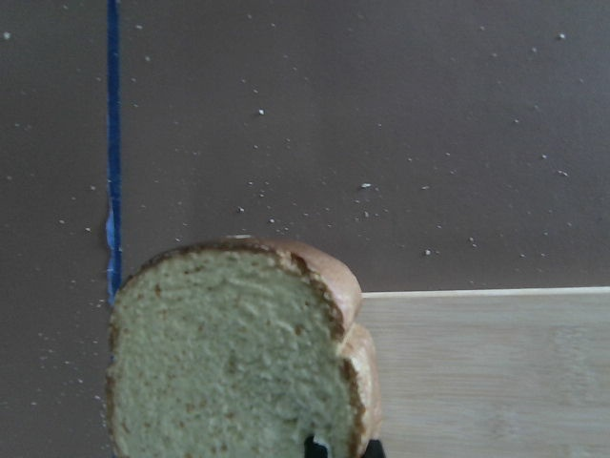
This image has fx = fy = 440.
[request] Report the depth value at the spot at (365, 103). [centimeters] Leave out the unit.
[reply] 26.2
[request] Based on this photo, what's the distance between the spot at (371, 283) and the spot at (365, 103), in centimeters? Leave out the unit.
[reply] 10.7
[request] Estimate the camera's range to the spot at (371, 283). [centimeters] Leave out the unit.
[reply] 25.8
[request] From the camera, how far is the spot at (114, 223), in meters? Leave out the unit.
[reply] 0.303
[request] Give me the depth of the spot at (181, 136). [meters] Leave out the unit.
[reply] 0.292
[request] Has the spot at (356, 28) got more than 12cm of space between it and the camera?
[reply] yes
